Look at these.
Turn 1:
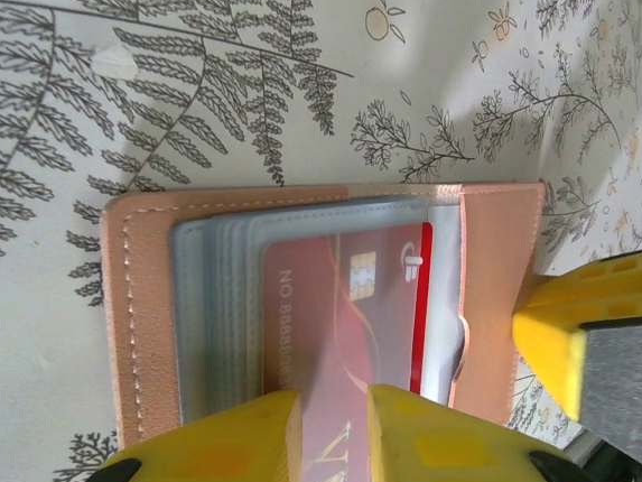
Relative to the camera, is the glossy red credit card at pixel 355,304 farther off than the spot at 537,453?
yep

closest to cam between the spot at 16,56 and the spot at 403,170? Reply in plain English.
The spot at 16,56 is closer to the camera.

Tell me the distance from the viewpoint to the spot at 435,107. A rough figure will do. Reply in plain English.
Roughly 0.13 m.

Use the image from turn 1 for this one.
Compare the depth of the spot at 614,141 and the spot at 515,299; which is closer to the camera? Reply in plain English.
It's the spot at 515,299.

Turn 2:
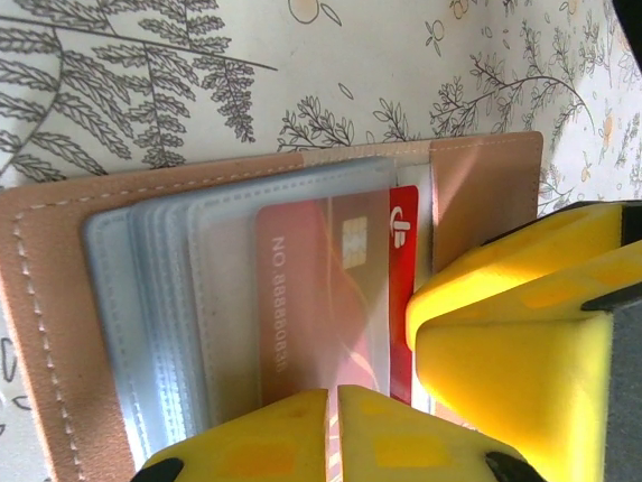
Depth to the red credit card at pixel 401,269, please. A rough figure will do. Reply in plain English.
Estimated at 0.11 m.

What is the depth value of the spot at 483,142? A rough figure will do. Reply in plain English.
The depth is 0.15 m.

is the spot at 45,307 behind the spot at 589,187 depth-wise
nope

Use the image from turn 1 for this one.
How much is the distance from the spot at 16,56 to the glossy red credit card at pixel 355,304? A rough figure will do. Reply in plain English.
The distance is about 0.08 m.

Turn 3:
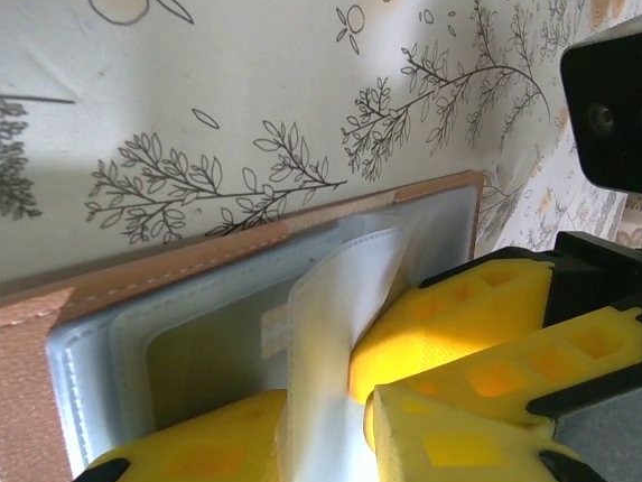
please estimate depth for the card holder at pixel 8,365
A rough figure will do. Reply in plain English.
Maybe 0.06 m.

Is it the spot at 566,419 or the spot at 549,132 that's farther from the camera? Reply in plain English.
My answer is the spot at 549,132.

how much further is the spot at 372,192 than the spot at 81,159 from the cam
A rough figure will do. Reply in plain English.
Around 0.06 m deeper.

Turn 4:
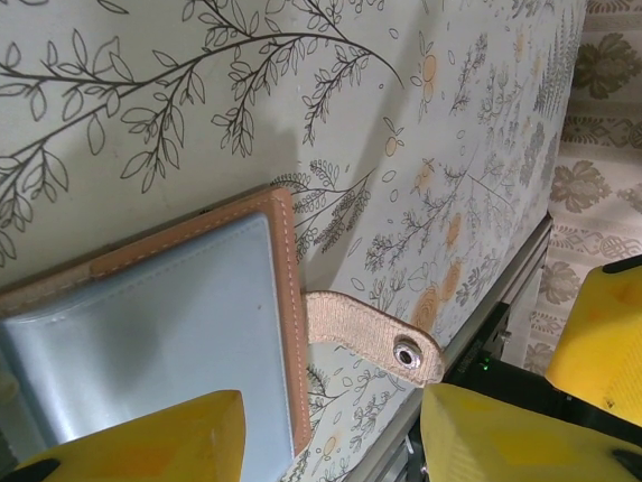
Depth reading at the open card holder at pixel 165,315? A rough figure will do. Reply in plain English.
I'd say 0.10 m.

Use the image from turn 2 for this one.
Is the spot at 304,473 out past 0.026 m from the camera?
yep

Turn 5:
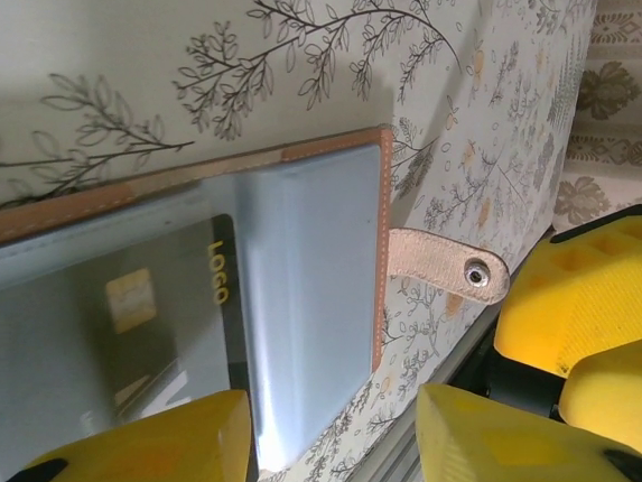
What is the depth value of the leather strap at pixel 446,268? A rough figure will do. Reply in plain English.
Maybe 0.17 m.

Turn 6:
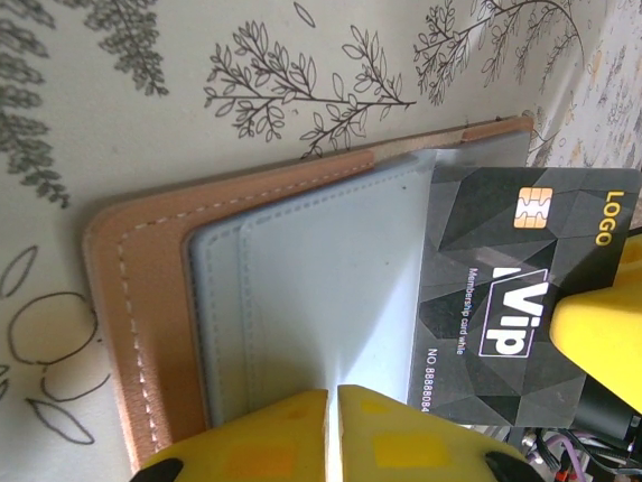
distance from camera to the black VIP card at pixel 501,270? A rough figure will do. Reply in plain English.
Roughly 0.12 m.

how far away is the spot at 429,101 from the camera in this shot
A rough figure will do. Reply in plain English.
About 0.11 m from the camera.

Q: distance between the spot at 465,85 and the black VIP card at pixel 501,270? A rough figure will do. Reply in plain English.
~0.05 m

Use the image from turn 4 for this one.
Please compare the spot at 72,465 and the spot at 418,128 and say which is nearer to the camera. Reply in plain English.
That would be the spot at 72,465.

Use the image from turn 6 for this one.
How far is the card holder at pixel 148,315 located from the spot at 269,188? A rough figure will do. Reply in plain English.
Roughly 0.03 m.

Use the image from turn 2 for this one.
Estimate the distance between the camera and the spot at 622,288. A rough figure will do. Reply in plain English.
0.07 m from the camera.

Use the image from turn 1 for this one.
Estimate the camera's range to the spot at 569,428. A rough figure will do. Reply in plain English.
Estimated at 0.27 m.

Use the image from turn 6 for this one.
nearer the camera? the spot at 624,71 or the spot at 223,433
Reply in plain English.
The spot at 223,433, by the look of it.

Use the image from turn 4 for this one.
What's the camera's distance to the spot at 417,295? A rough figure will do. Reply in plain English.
The depth is 0.24 m.

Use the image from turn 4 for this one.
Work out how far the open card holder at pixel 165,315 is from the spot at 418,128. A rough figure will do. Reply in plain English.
About 0.14 m.

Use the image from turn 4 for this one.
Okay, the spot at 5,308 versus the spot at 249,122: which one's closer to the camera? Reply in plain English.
The spot at 5,308.

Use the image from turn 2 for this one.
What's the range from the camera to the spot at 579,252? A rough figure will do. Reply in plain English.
The depth is 0.11 m.

